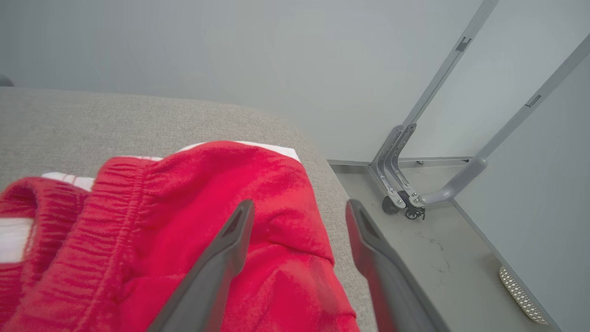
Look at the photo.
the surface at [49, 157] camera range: 14.5 cm
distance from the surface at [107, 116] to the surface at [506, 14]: 83.4 cm
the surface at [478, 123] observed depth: 82.0 cm
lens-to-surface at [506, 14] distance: 52.0 cm
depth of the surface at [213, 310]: 6.4 cm
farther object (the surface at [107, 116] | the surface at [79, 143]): the surface at [107, 116]
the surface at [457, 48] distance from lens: 56.4 cm
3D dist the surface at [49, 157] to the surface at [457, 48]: 78.8 cm
